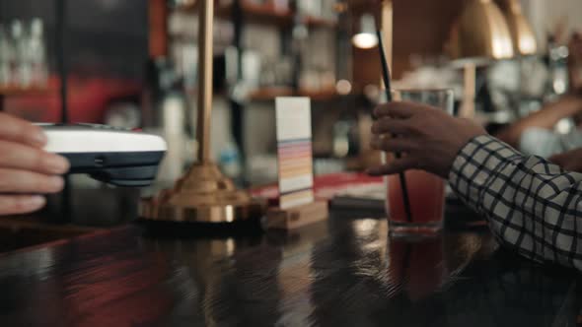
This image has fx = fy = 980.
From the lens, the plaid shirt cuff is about 97.3 cm away.
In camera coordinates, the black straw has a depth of 103.8 cm.
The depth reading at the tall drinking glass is 107.2 cm.
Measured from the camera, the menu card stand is 110.4 cm away.
